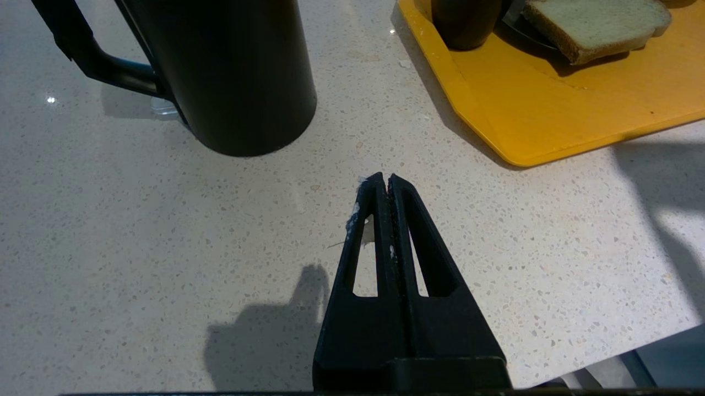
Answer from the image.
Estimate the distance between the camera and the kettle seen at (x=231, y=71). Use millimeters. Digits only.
256
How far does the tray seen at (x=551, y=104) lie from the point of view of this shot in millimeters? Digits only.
376
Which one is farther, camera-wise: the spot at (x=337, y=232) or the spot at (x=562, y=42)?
spot at (x=562, y=42)
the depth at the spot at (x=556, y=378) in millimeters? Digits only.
262
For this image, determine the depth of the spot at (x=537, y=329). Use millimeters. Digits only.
278
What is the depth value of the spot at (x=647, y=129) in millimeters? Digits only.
358
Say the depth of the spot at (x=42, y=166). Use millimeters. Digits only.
340
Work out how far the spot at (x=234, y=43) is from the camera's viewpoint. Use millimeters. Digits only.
238
